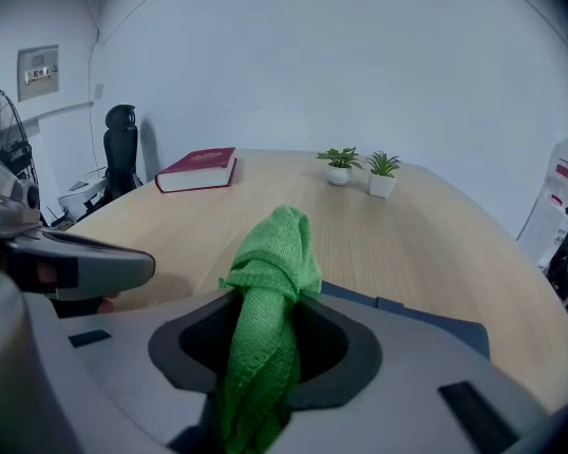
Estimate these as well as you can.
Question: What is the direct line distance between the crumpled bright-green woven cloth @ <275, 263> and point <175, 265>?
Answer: It comes to 0.139 m.

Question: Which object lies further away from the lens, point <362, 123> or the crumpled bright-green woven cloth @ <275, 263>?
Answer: Point <362, 123>.

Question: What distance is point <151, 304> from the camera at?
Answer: Estimated at 0.118 m.

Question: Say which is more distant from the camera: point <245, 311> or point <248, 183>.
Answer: That's point <248, 183>.

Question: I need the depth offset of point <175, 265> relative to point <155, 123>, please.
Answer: Estimated -0.696 m.

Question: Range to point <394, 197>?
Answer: About 0.317 m.

